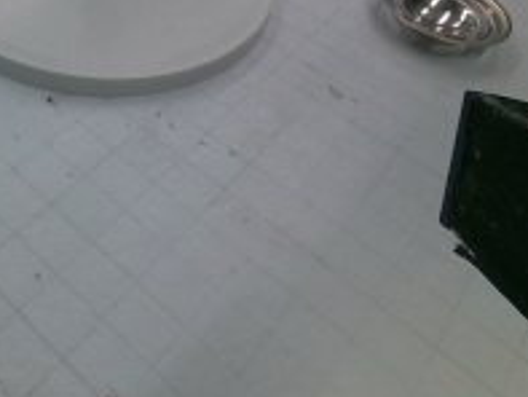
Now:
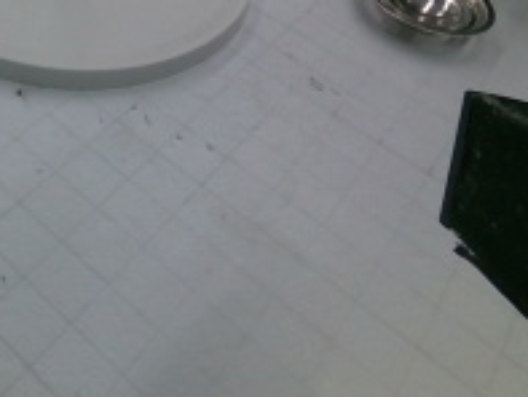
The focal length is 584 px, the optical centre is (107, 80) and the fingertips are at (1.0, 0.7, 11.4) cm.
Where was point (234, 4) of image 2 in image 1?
[255, 15]
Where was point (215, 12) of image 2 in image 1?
[237, 22]
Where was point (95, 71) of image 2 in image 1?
[121, 79]
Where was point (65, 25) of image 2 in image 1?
[93, 35]
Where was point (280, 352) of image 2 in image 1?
[301, 349]
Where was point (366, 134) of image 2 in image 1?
[384, 141]
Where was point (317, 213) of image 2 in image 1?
[337, 217]
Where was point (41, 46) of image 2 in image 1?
[70, 56]
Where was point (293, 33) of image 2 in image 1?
[312, 43]
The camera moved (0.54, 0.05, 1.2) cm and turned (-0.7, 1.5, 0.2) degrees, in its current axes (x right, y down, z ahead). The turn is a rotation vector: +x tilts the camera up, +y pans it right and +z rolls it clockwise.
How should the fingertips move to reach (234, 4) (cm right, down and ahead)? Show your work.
Same point in image 1: (255, 15)
Lens distortion: small
Corrected for the turn = (255, 15) rotated by (0.7, -1.5, -0.2) degrees = (239, 8)
Disparity in x = 239 − 234 = 5 px, too small to triangulate
Estimated depth ≈ 31.2 cm
Right of the camera = (x − centre x) × depth ÷ focal length = (234 − 107) × 31.2 ÷ 584 = 6.8 cm
Down from the camera = (y − centre y) × depth ÷ focal length = (4 − 80) × 31.2 ÷ 584 = -4.1 cm
Offset = (right, down, depth) − fingertips = (6.8, -4.1, 31.2) − (1.0, 0.7, 11.4) = (5.8, -4.8, 19.8) cm
Between the fingers? no
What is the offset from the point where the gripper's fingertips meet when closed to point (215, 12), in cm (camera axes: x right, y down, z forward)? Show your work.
Same point in image 1: (237, 22)
Lens distortion: small
Corrected for the turn = (237, 22) rotated by (0.7, -1.5, -0.2) degrees = (221, 15)
Disparity in x = 221 − 215 = 6 px, too small to triangulate
Estimated depth ≈ 30.6 cm
Right of the camera = (x − centre x) × depth ÷ focal length = (215 − 107) × 30.6 ÷ 584 = 5.7 cm
Down from the camera = (y − centre y) × depth ÷ focal length = (12 − 80) × 30.6 ÷ 584 = -3.6 cm
Offset = (right, down, depth) − fingertips = (5.7, -3.6, 30.6) − (1.0, 0.7, 11.4) = (4.7, -4.3, 19.2) cm
Between the fingers? no
